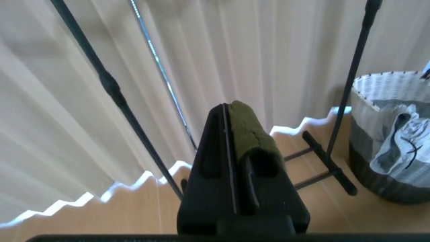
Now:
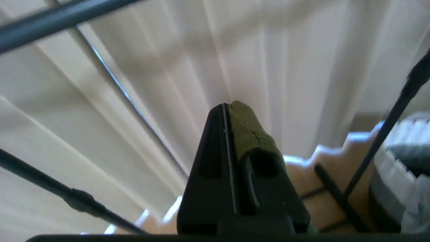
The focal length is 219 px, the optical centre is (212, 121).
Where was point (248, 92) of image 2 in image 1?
[245, 43]
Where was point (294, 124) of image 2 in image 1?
[283, 85]
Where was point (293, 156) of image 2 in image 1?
[283, 127]
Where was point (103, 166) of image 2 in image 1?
[117, 104]
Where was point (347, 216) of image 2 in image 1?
[330, 170]
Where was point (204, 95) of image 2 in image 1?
[209, 38]
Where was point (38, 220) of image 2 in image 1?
[49, 165]
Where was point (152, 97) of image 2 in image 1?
[167, 35]
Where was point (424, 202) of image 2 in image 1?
[386, 123]
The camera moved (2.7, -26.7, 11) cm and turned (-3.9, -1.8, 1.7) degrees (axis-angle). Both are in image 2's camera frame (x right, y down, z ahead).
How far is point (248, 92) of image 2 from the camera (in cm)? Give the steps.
In image 1: (245, 43)
Lens distortion: small
With the camera's turn undone = (245, 43) rotated by (3.9, 1.8, -1.7) degrees = (250, 24)
Parallax in y = 24 - 92 = -68 px
Pixels from centre = 24 - 121 = -97 px
Depth = (focal length × move down - pixels from centre × move ahead) / parallax = (219 × (-26.7) - (-97) × 11) / (-68) = (-5847.3 - (-1067)) / (-68) = -4780.3 / (-68) = 70.3 cm
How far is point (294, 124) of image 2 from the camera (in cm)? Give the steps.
In image 1: (283, 85)
Lens distortion: small
With the camera's turn undone = (283, 85) rotated by (3.9, 1.8, -1.7) degrees = (290, 67)
Parallax in y = 67 - 124 = -57 px
Pixels from centre = 67 - 121 = -54 px
Depth = (focal length × move down - pixels from centre × move ahead) / parallax = (219 × (-26.7) - (-54) × 11) / (-57) = (-5847.3 - (-594)) / (-57) = -5253.3 / (-57) = 92.2 cm
